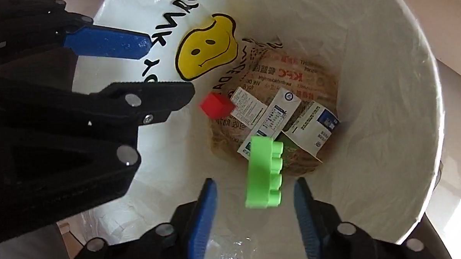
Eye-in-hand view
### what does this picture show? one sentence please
a gripper's view down into a round bin with a white plastic liner, with a green toy brick near the gripper's fingers and a red block, small boxes and a brown paper bag below.

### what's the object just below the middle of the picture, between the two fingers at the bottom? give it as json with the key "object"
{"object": "green toy brick"}

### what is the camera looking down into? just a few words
a bin with a white plastic liner

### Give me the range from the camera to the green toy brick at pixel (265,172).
It's about 13.7 centimetres away.

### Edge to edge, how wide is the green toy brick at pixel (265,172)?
I'd say 2.0 centimetres.

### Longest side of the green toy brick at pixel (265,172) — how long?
Roughly 4.3 centimetres.

